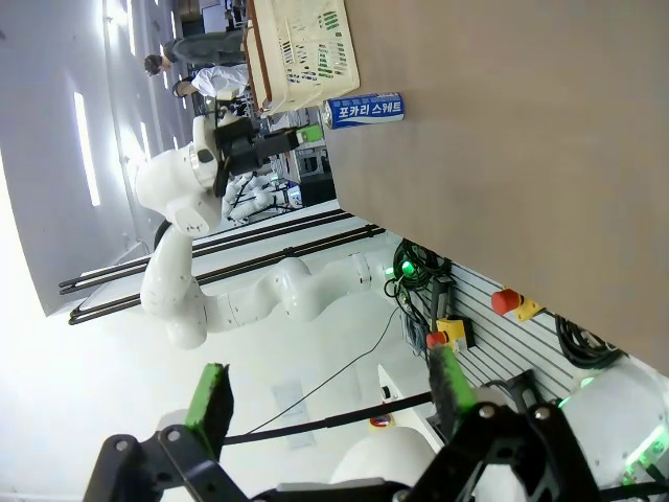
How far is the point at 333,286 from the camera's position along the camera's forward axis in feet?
3.410

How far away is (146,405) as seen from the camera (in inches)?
76.80

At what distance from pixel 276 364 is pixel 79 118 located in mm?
2599

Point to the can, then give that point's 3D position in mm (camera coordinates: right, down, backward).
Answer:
[363,109], at (48, -247, -591)

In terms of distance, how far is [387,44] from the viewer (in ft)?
1.922

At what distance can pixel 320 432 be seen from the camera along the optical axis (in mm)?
2363

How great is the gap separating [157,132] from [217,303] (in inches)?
187.82

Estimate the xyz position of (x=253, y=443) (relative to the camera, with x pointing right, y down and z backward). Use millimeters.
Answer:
(-535, 1225, -2241)

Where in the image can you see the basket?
(303, 47)

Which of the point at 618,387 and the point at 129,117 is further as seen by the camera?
the point at 129,117

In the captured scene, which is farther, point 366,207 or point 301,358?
point 301,358

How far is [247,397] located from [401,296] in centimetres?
147.0

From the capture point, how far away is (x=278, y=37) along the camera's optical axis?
26.98 inches

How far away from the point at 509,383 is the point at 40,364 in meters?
2.398

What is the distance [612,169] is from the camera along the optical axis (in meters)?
0.256

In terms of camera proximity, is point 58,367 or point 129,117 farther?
point 129,117

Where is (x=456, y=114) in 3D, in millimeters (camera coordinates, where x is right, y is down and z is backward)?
(165, -195, -469)

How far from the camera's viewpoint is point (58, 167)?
211.7 centimetres

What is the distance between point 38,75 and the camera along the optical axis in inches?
71.47
